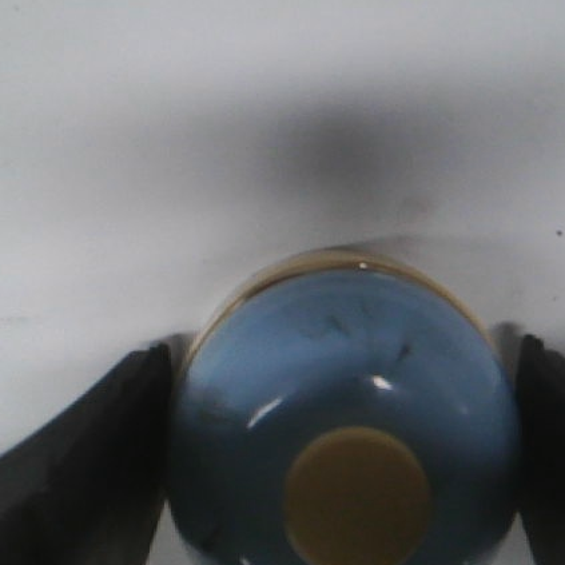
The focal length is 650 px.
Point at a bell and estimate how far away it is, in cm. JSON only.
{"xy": [345, 442], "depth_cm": 8.6}
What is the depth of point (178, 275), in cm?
12.7
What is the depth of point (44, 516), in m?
0.073
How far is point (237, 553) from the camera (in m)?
0.090
